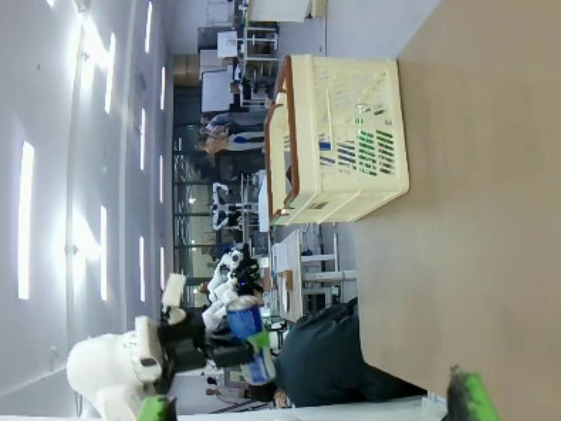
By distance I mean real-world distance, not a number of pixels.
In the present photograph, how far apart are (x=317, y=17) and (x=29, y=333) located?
4106mm

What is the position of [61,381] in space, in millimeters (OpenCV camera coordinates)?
(-1607, 1203, 3344)

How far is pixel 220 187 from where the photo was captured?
17.083 ft

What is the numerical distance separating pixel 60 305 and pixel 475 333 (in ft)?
11.410

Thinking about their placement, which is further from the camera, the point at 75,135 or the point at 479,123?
the point at 75,135

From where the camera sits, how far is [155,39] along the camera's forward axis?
5.335 meters

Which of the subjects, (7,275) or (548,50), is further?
(7,275)

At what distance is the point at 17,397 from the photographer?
8.896ft

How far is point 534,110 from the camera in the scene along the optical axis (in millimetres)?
498

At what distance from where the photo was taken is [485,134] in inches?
24.01

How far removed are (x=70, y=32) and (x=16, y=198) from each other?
160.6 cm

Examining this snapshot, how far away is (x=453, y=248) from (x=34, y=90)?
3325 millimetres

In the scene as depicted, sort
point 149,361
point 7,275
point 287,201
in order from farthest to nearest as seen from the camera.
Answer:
1. point 7,275
2. point 287,201
3. point 149,361

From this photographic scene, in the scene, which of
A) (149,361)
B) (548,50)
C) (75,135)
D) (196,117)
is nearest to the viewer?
(548,50)

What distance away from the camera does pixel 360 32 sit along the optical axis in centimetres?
381.2

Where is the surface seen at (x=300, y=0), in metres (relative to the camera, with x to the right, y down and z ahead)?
(0.176, -2.161, 4.988)

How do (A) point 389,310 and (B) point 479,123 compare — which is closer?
(B) point 479,123

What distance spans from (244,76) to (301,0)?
101.4 centimetres

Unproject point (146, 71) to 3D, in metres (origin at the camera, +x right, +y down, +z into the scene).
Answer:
(-1.429, -1.482, 5.223)

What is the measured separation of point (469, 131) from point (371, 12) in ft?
10.451

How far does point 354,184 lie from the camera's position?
85.3cm

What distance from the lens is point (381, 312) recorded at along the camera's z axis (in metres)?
1.040

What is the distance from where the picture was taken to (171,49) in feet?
17.772
